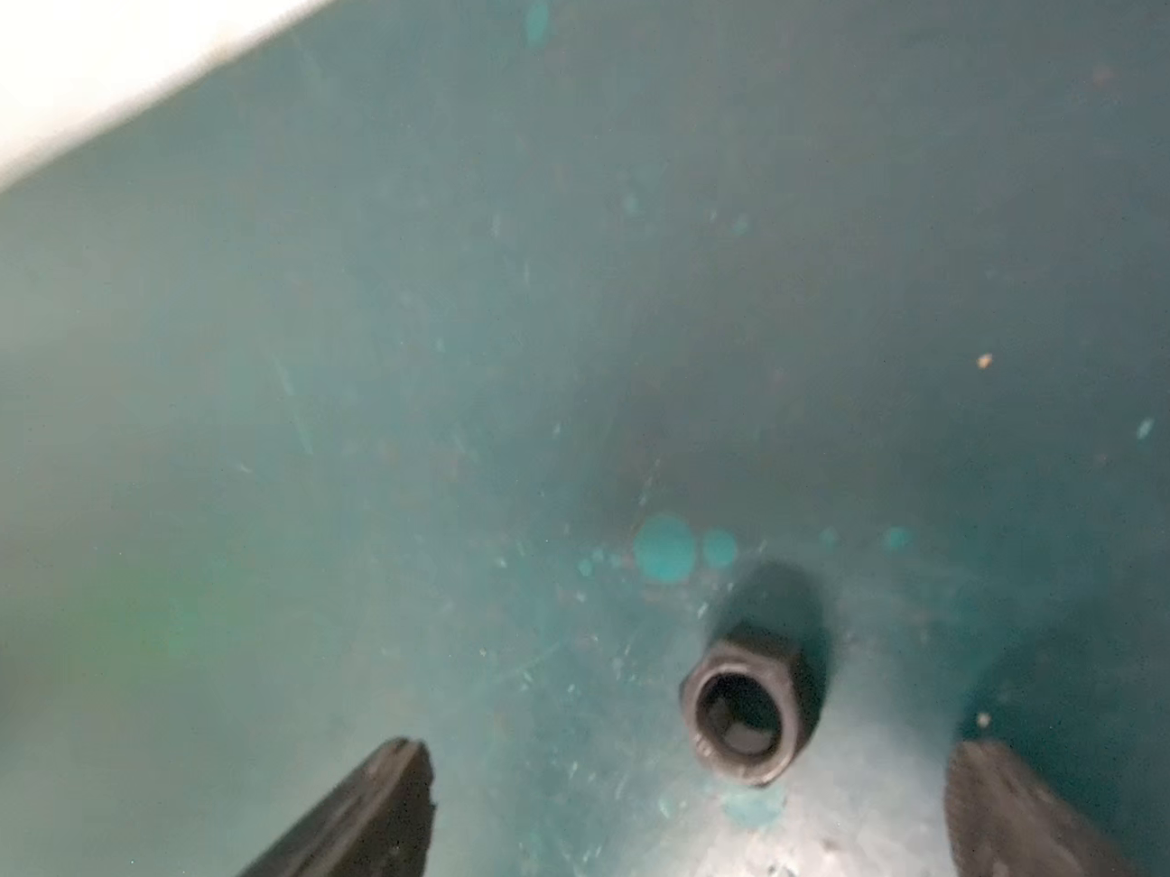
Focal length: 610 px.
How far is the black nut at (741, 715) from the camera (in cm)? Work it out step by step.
Physical size ≈ 2.6 cm
Edge pixels: (705, 765), (795, 644)
Size in pixels = √((795 − 705)² + (765 − 644)²) = 151 px
Distance = focal length × physical size ÷ size in pixels = 610 × 2.6 ÷ 151 = 10.5 cm
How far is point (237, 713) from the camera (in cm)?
17.3
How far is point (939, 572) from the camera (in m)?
0.101
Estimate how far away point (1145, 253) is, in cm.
9.1
